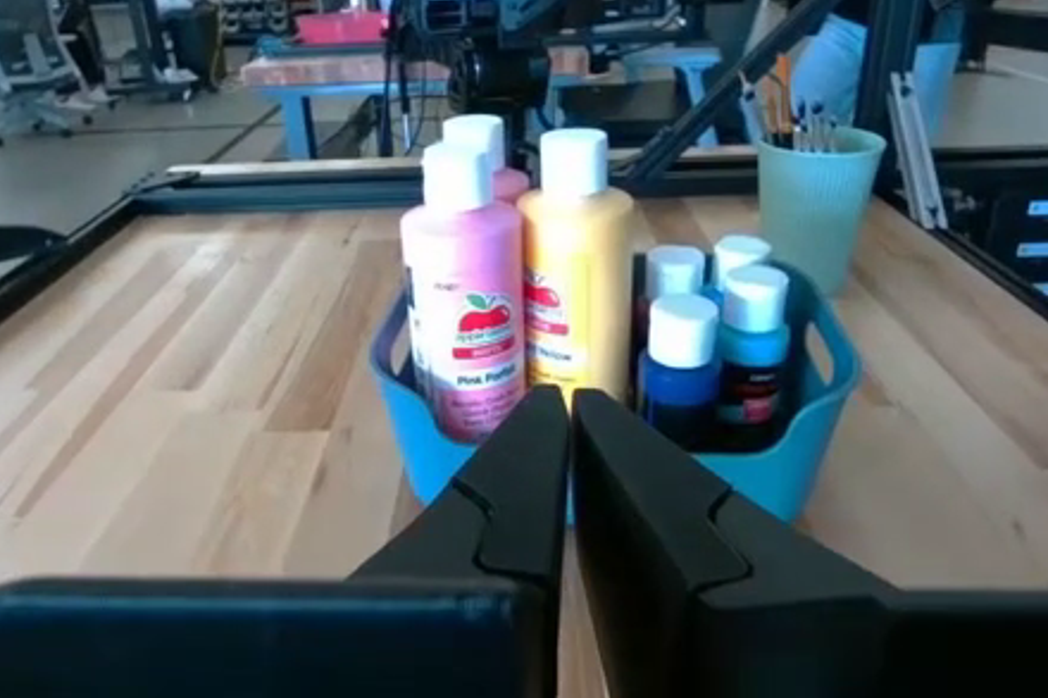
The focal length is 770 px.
Operator: From the camera's view, would pushing the yellow bottle near (577,213) on its left side make it slide toward the green cup?
Robot: Yes
Operator: A gripper starting at the camera moves straight at a fixed speed. Which of the yellow bottle near (577,213) or the green cup takes less time to reach?
Robot: The yellow bottle
Operator: In a re-render with exponential distance fog, which would show stronger contrast, the yellow bottle near (577,213) or the green cup?
Robot: The yellow bottle
Operator: Which direction, right or left as seen in the image, should the green cup be nudged to get it farther from the pink bottle near (460,232)?
Robot: Right
